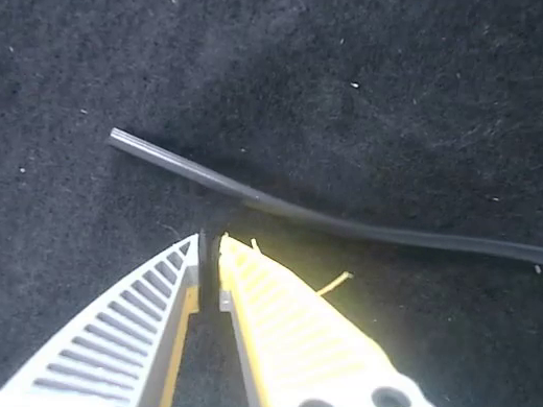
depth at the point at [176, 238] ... 12.4 cm
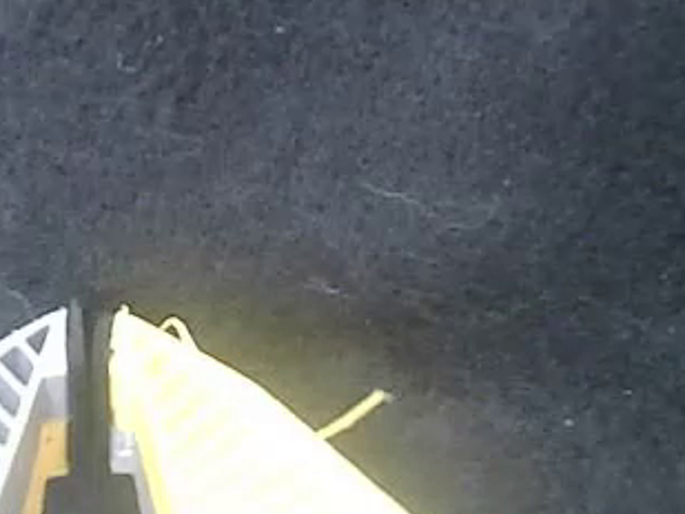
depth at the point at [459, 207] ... 11.7 cm
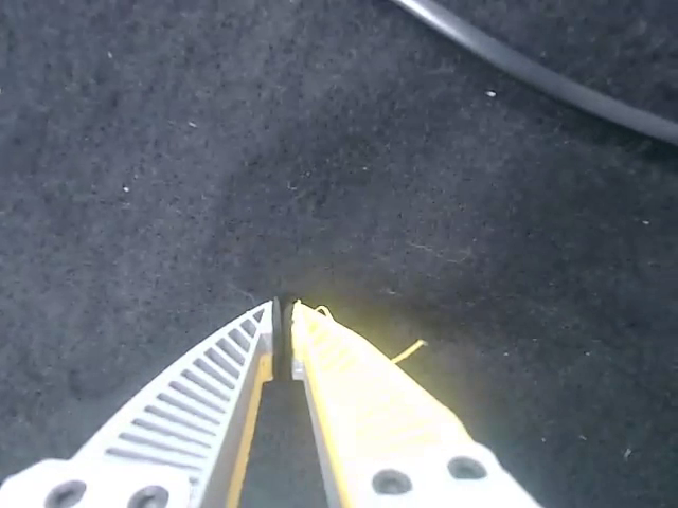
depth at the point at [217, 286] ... 11.8 cm
